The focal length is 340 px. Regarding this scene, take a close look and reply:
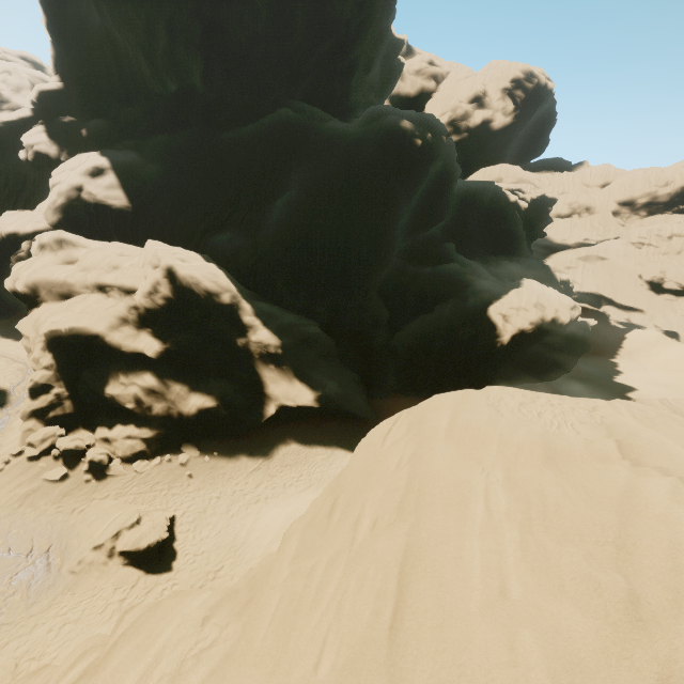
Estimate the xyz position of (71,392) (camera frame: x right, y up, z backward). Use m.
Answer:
(-16.15, -3.03, -20.39)

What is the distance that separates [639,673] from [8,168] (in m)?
54.6

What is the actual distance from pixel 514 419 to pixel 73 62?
176ft

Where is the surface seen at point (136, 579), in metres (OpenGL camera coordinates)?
(-8.64, -9.98, -14.36)

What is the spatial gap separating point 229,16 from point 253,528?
46.6m

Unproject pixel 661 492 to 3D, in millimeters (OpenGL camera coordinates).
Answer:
(5437, -2559, -5828)

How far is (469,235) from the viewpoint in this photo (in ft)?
142

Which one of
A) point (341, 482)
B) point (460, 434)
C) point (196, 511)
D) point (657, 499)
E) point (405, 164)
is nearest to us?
point (657, 499)

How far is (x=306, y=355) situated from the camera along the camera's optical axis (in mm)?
28000

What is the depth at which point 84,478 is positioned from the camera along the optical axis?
59.4 ft

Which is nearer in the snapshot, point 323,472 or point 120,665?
point 120,665

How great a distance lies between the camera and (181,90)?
3866 centimetres

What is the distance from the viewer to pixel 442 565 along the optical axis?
5.96 m

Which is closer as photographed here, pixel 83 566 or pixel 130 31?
pixel 83 566

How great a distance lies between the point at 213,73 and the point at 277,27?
29.4 ft

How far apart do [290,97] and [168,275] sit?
3047cm

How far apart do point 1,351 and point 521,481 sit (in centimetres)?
4233

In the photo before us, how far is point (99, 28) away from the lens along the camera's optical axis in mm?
35188

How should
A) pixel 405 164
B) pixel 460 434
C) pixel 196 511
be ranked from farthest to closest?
pixel 405 164, pixel 196 511, pixel 460 434

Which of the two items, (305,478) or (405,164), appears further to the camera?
(405,164)

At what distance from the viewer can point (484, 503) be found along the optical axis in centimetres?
704

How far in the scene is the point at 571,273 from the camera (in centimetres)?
6272

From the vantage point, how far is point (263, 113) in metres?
38.9
